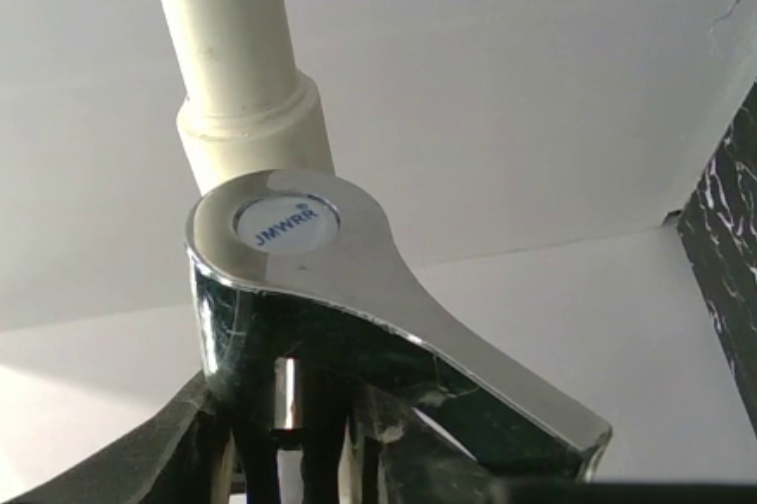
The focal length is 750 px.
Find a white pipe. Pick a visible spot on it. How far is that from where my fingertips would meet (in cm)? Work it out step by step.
Where the fingertips would meet: at (291, 377), depth: about 14.9 cm
White pipe: at (250, 118), depth: about 14.8 cm
Forward = object depth - fingertip depth = 14.8 - 14.9 = -0.1 cm
Right of the fingertips: about -0.8 cm
Down from the fingertips: about -5.1 cm
Straight-line distance = sqrt(forward^2 + right^2 + down^2) = sqrt((-0.1)^2 + (-0.8)^2 + (-5.1)^2) = 5.2 cm
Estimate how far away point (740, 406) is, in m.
0.810
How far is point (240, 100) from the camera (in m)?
0.145
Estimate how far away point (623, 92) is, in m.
0.685
